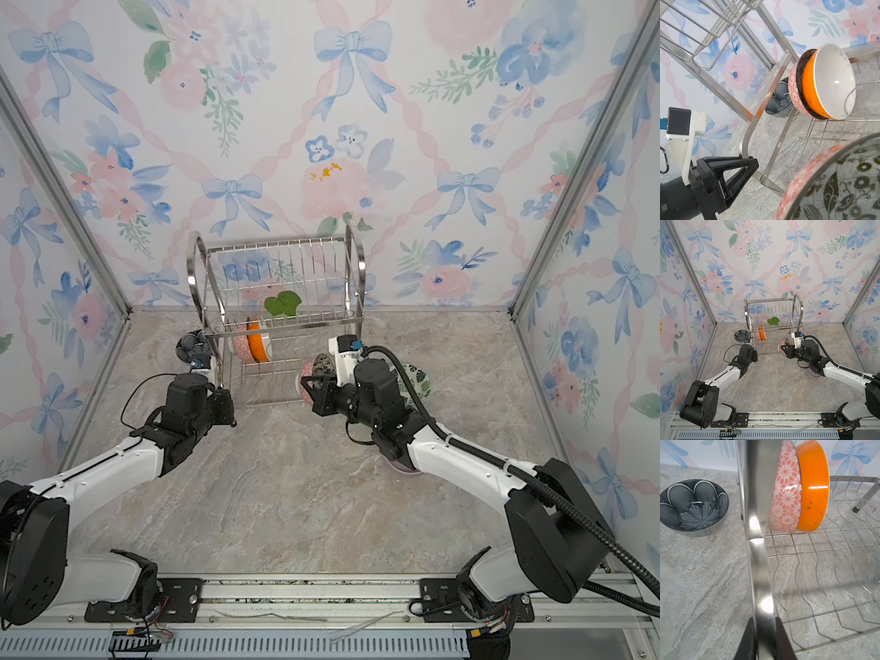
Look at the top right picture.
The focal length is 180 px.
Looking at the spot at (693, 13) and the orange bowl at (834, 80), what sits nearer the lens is the orange bowl at (834, 80).
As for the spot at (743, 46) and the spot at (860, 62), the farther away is the spot at (743, 46).
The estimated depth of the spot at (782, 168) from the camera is 15.9 inches.
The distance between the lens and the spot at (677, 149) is 9.1 inches.
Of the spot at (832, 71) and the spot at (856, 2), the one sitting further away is the spot at (856, 2).
